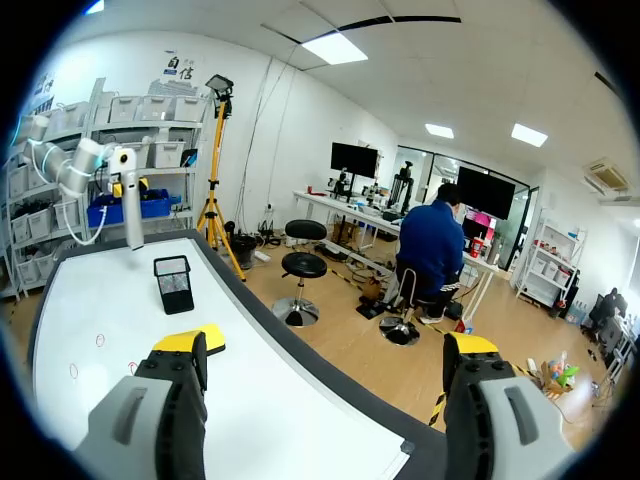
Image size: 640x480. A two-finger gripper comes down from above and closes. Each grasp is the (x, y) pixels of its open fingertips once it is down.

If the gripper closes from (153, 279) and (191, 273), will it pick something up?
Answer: Yes

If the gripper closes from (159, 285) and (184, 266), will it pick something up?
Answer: No

